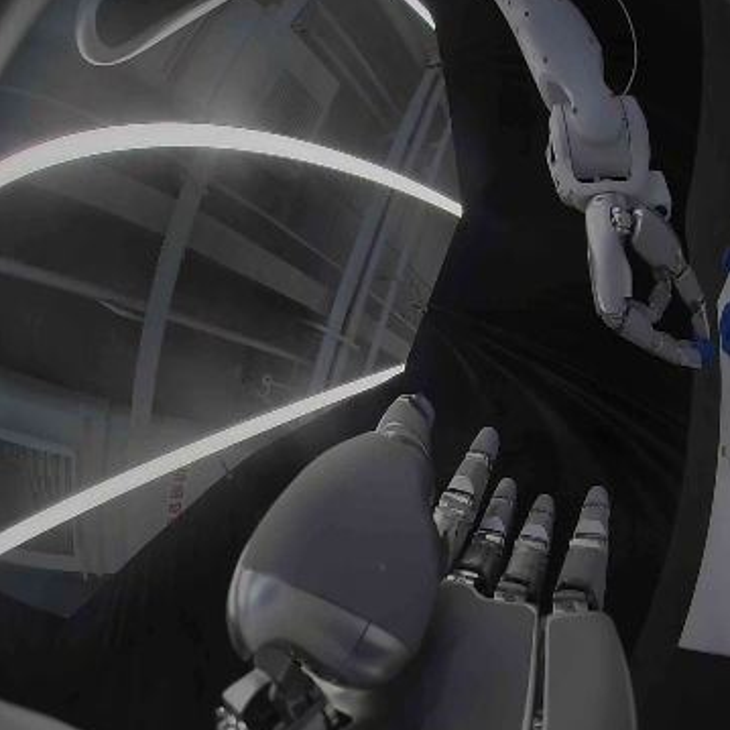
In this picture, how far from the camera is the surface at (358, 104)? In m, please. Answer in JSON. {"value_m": 2.21}
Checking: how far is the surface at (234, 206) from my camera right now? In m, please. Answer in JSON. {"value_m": 1.92}
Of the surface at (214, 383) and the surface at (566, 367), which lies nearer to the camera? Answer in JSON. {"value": "surface at (566, 367)"}
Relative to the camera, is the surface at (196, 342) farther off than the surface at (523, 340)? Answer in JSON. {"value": true}
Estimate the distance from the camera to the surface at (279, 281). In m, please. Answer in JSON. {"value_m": 2.20}
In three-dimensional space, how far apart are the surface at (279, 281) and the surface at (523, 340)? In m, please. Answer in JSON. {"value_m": 1.83}
